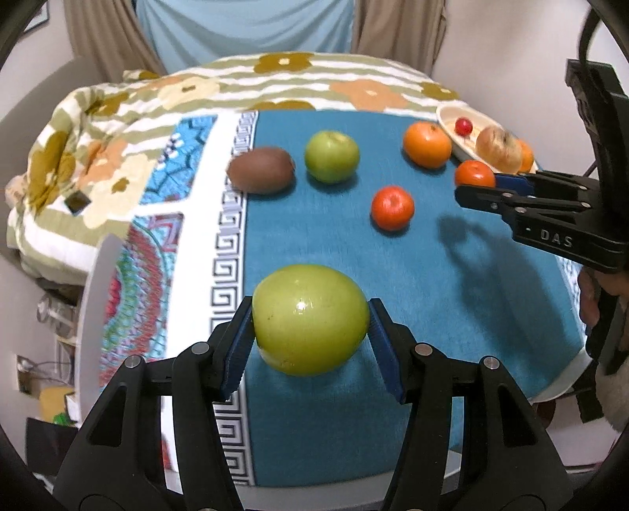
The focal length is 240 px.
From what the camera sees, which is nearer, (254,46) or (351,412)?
(351,412)

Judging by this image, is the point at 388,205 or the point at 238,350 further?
the point at 388,205

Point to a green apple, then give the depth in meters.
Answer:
[310, 324], 0.083 meters

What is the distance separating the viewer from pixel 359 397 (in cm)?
13.8

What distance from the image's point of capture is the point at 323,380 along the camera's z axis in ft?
0.475

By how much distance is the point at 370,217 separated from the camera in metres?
0.219

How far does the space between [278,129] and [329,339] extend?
28.0cm

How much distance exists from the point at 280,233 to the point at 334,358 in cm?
13.5

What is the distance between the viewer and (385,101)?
2.369 ft

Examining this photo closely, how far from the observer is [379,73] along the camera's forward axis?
2.804 feet

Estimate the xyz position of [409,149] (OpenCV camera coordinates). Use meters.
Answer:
(0.112, -0.105, 0.251)

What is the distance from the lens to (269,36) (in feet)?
3.431

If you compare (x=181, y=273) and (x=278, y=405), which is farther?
(x=181, y=273)

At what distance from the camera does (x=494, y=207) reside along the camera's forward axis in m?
0.133

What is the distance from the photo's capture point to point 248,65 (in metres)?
0.868

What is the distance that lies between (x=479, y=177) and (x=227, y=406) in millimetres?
252

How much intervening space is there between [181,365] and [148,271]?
0.517ft

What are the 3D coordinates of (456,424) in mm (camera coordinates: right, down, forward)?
(110, 141, 119)
